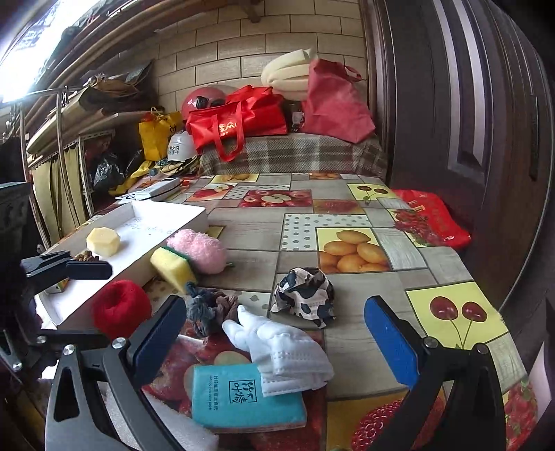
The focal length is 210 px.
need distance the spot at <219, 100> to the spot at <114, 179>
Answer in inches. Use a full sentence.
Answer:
The actual distance between the spot at <219, 100> and the spot at <114, 179> is close to 27.5 inches.
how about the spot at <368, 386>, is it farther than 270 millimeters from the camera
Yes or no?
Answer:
no
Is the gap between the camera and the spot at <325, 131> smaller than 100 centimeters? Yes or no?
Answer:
yes
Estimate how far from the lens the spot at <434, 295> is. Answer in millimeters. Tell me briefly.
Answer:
The spot at <434, 295> sits 197 millimeters from the camera.
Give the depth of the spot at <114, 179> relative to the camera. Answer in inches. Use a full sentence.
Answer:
From the lens, the spot at <114, 179> is about 35.3 inches away.
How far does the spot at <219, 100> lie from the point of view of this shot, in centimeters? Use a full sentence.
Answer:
The camera sees the spot at <219, 100> at a depth of 82.3 centimeters.
